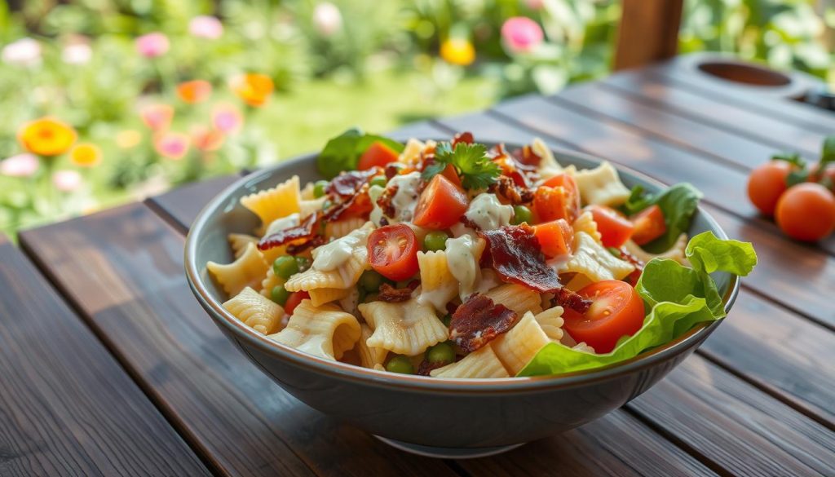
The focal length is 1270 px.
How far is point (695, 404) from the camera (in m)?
0.622
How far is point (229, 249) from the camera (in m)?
0.667
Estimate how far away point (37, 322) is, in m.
0.683
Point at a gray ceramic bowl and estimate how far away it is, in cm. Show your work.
Pixel: (427, 397)
Edges: (194, 293), (640, 393)
Apparent size = √((640 - 194)² + (393 - 293)²) = 457 px
True size ≈ 18.9 cm
Depth = focal length · true size / apparent size = 1270 · 18.9 / 457 = 52.5 cm
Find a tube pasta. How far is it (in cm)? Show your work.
Pixel: (320, 331)
Edges: (270, 335), (360, 333)
Apparent size = √((360 - 270)² + (335 - 333)²) = 90 px
True size ≈ 4.1 cm
Depth = focal length · true size / apparent size = 1270 · 4.1 / 90 = 57.9 cm
